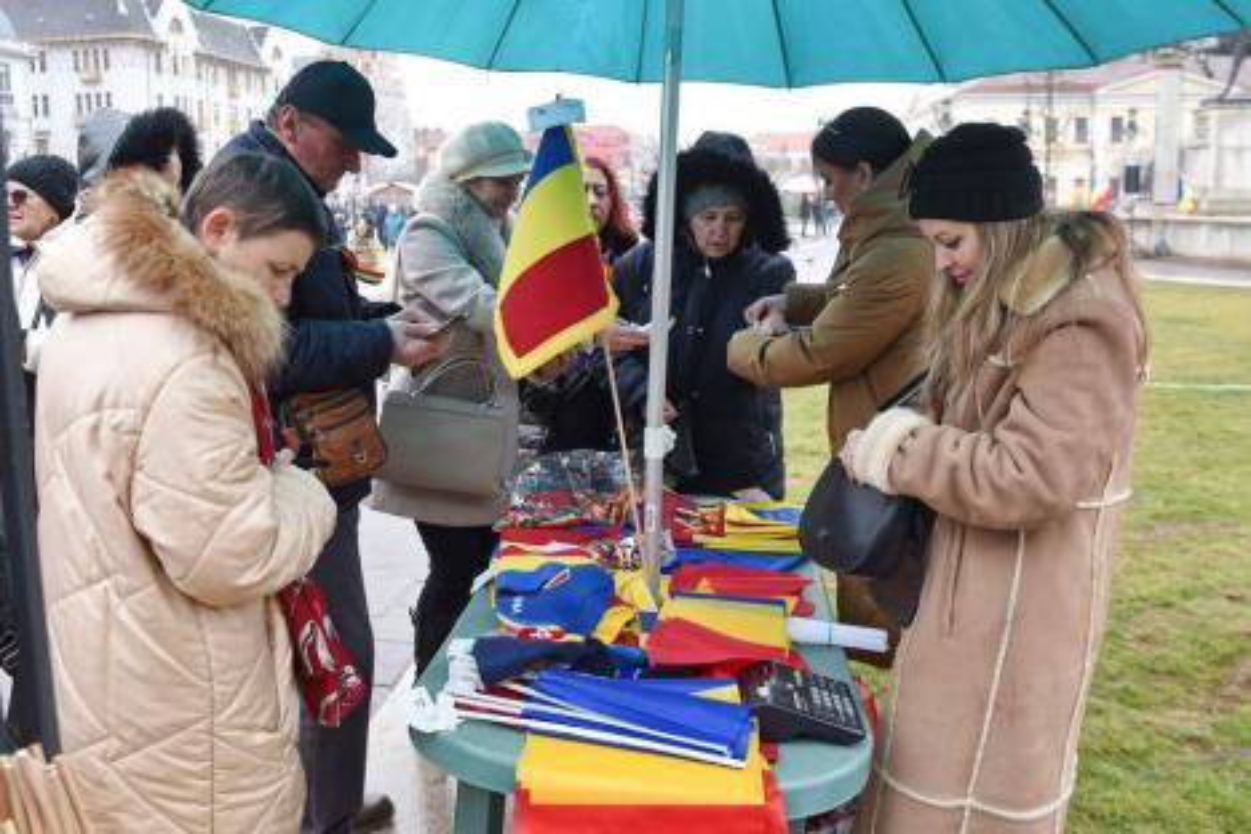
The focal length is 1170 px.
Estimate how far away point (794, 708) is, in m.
1.860
